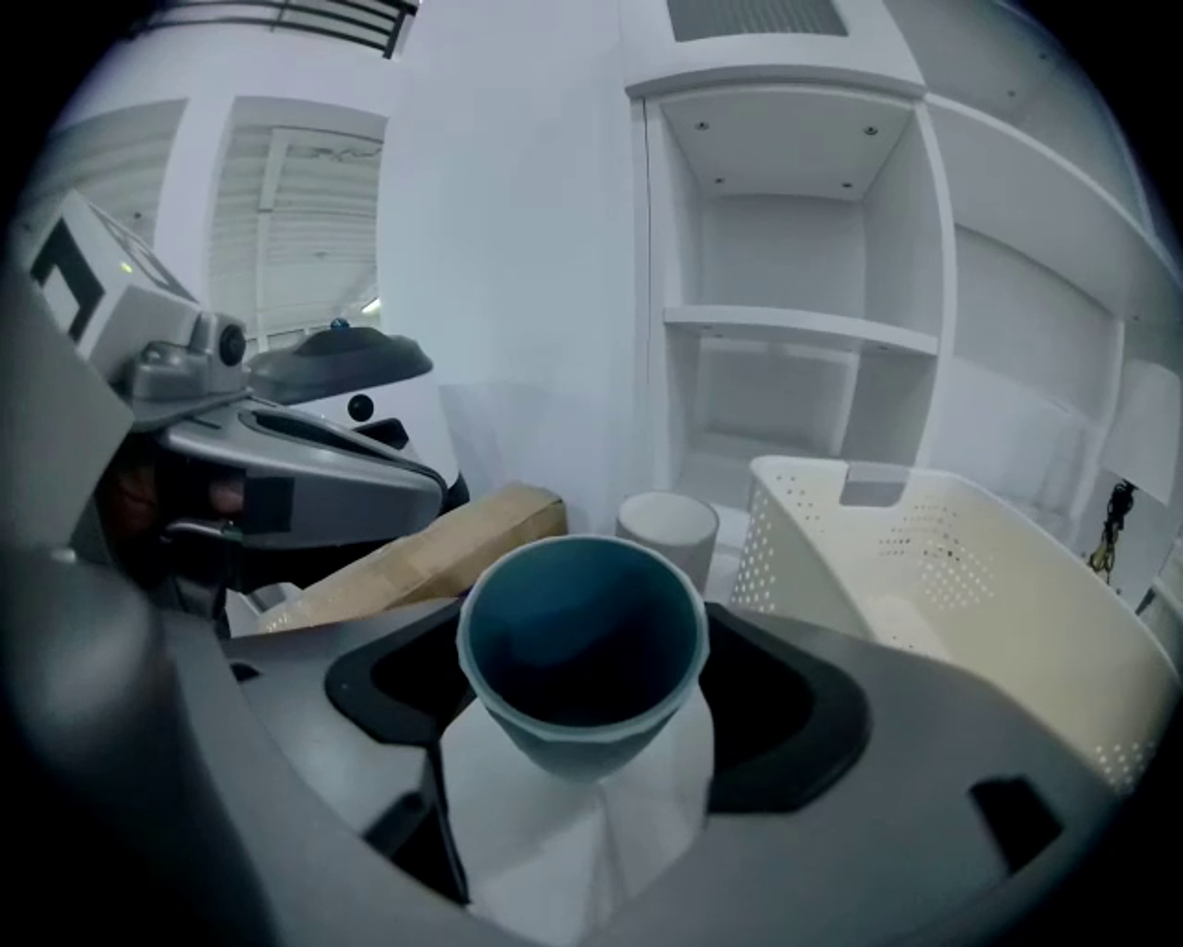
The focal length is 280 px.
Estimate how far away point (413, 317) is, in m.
0.869
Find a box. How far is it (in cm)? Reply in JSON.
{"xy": [427, 553], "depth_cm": 42.8}
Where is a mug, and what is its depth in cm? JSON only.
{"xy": [664, 529], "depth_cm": 20.1}
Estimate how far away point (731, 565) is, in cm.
27.4
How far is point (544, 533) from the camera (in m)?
0.583
